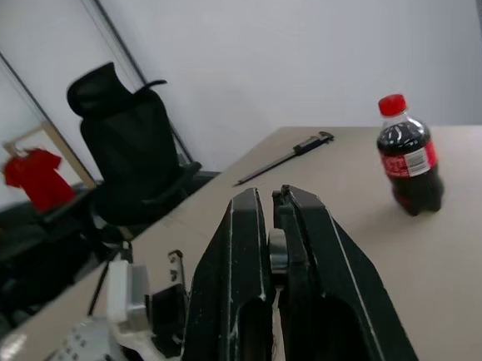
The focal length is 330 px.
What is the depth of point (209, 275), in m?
0.07
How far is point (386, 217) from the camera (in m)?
0.42
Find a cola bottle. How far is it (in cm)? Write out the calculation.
Pixel: (404, 144)
Endpoints: (390, 95), (425, 210)
Size in the image = sqrt((425 - 390)^2 + (210 - 95)^2) = 120 px
Actual size: about 14.2 cm
Depth = focal length * actual size / size in the image = 330 * 14.2 / 120 = 39.0 cm
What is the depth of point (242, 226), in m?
0.07
